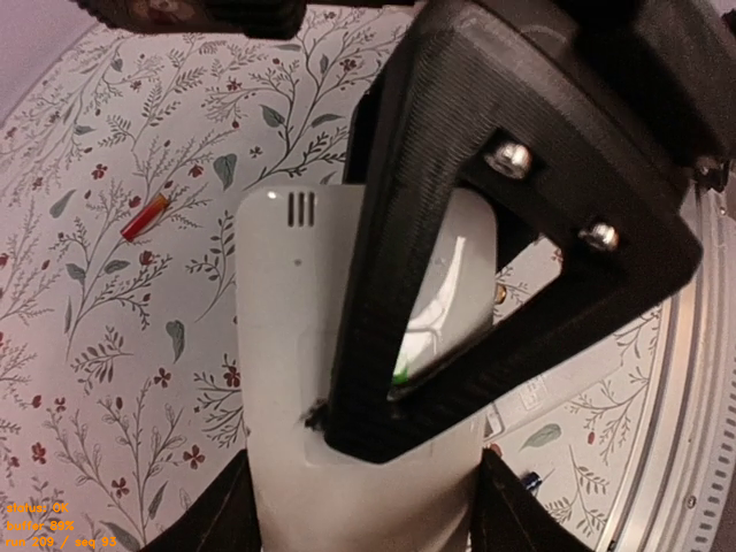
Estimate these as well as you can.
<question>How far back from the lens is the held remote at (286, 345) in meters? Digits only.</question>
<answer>0.077</answer>
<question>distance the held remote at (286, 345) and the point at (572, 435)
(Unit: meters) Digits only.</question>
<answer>0.224</answer>
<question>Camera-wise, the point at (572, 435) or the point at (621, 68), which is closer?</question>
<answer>point at (621, 68)</answer>
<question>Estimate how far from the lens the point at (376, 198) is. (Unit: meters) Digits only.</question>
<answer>0.050</answer>
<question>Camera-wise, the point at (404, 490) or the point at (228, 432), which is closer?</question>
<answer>point at (404, 490)</answer>
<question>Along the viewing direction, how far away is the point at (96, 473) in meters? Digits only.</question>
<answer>0.197</answer>
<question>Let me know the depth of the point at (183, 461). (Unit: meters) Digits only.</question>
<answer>0.206</answer>
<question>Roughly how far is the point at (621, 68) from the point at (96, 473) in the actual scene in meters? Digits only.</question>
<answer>0.312</answer>
